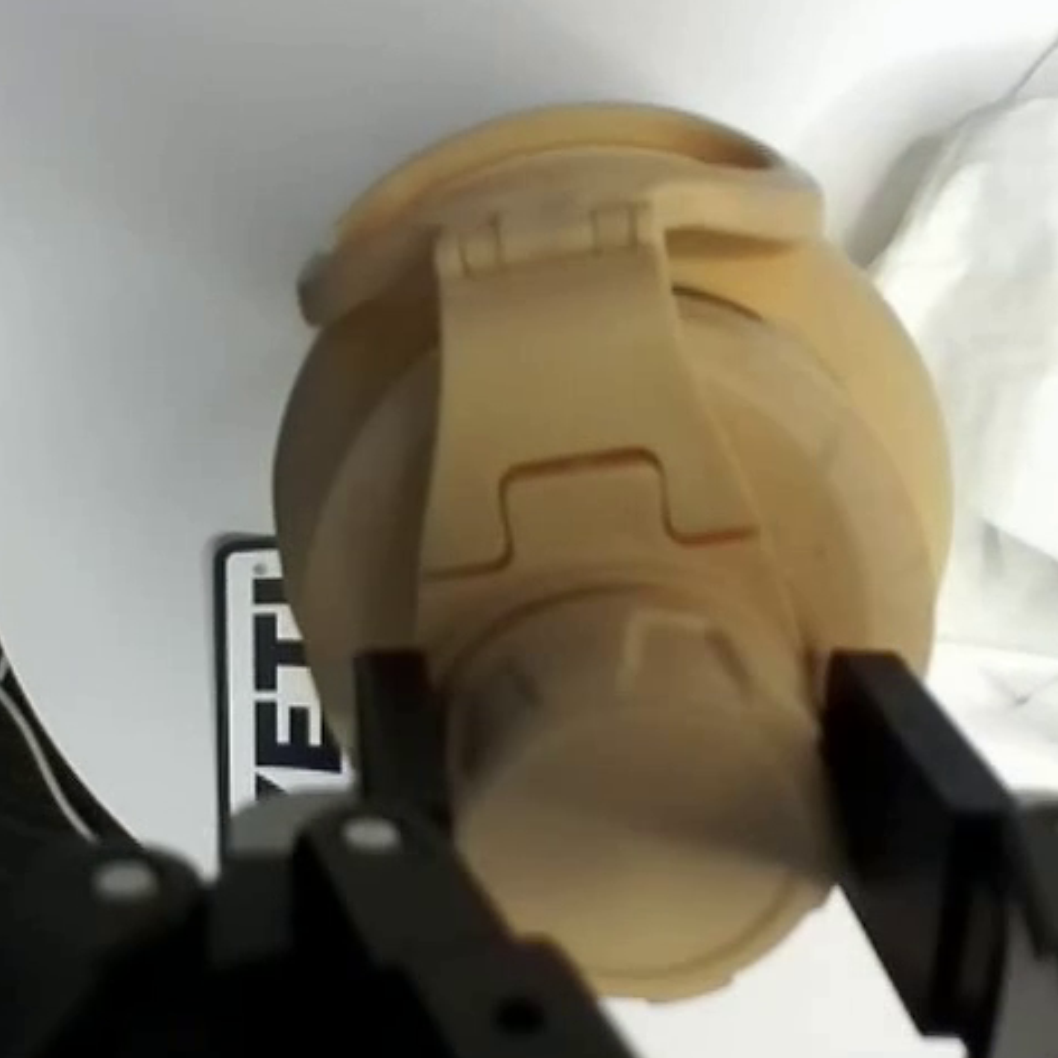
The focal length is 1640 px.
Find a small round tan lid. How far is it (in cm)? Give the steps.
Location: (634, 862)
Edges: (512, 628), (764, 951)
Apparent size = √((764 - 512)² + (951 - 628)²) = 410 px
True size ≈ 4.1 cm
Distance = focal length × true size / apparent size = 1640 × 4.1 / 410 = 16.4 cm
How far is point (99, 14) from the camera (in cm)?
39.1
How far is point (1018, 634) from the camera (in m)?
0.380
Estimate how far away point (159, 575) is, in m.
0.438
